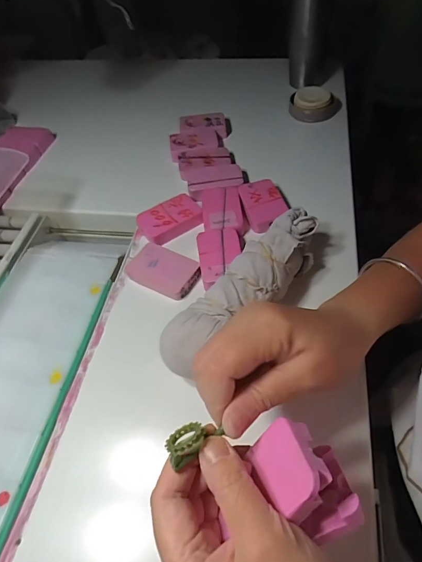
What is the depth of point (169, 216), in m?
0.429
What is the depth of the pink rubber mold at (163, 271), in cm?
39.8
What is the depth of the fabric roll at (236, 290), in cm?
33.7
